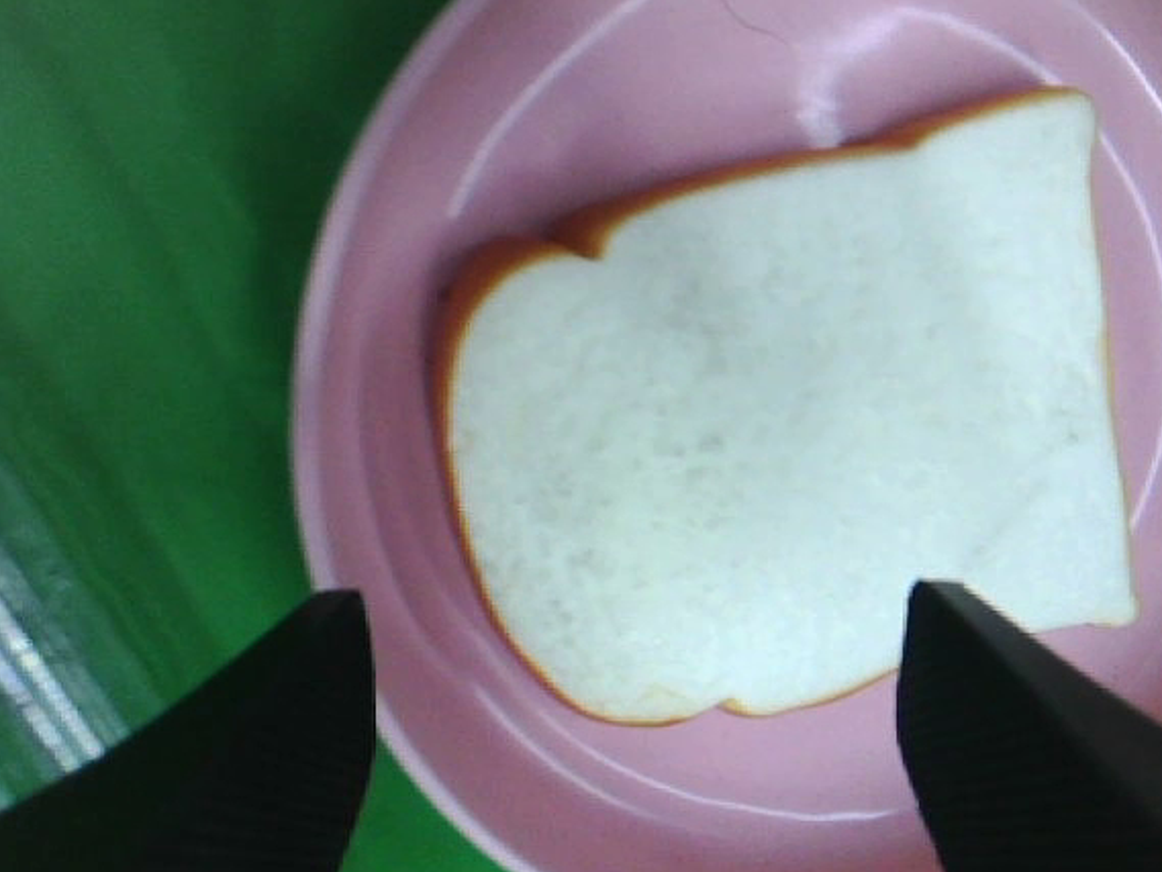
[request] Grasp planning: width of the bread at pixel (775, 391)? (in centimetres)
[reply] 12.4 cm
[request] Roughly how far is the plate at pixel (589, 74) from the bread at pixel (775, 391) in the actual scene? (in centimetres)
[reply] They're about 6.3 cm apart.
[request] At what distance from the camera does the plate at pixel (589, 74) appear? (in centimetres)
[reply] I'd say 17.3 cm.
